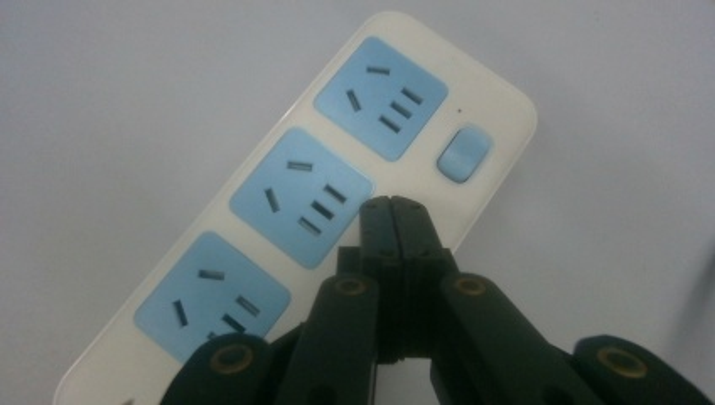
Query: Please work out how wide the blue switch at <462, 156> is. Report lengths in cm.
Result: 1.1 centimeters
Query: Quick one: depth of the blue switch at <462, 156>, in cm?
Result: 11.1 centimeters
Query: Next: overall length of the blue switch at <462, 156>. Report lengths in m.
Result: 0.018 meters
